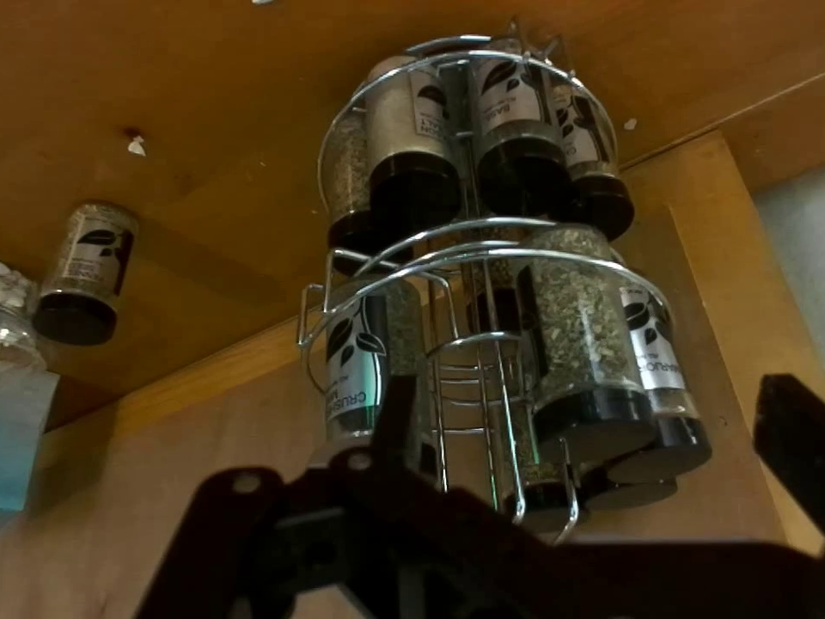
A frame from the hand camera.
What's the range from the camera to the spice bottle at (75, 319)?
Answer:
approximately 39.6 cm
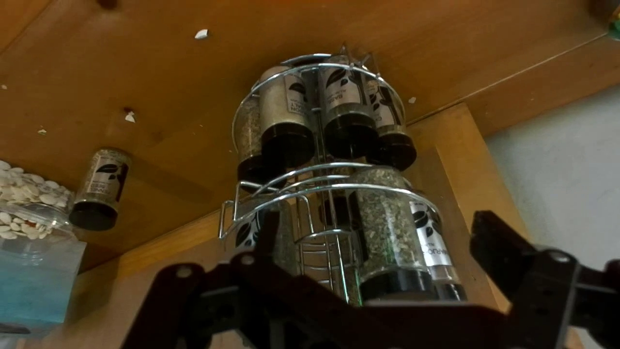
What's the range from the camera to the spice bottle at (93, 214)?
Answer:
approximately 38.6 cm
